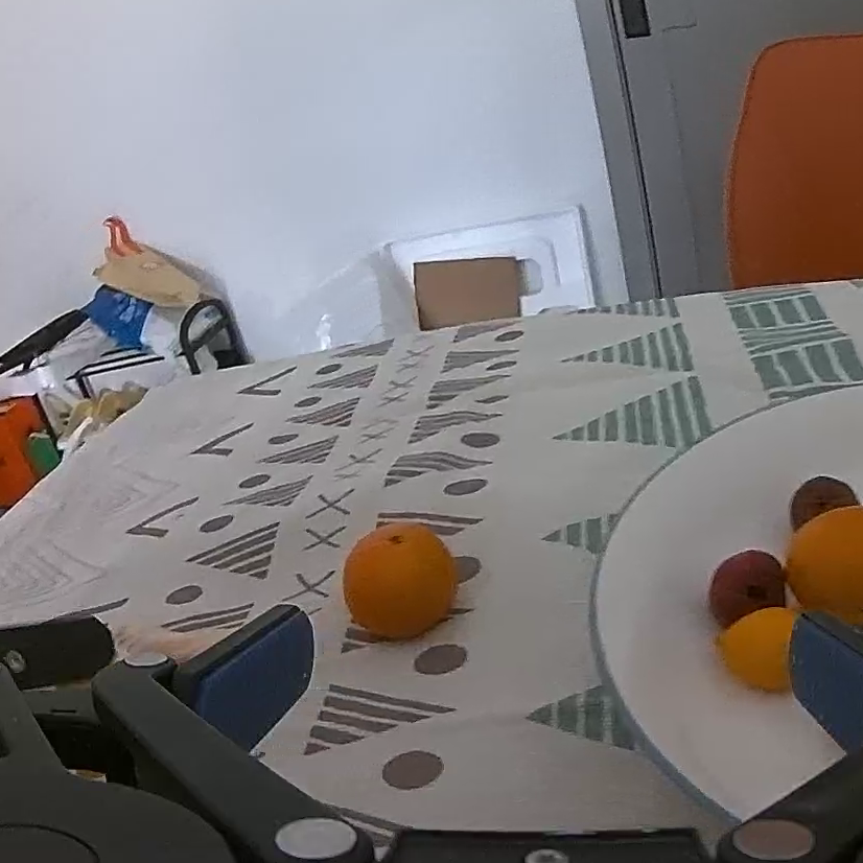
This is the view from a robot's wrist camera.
If the dark brown fruit at x=747, y=584 is pushed straight away from the small orange fruit at x=399, y=569, which way does the dark brown fruit at x=747, y=584 slide in the image, left or right?
right
If the camera were centred on the small orange fruit at x=399, y=569 and should pan to centre the dark brown fruit at x=747, y=584, which pan direction would be an error, right or left?
left
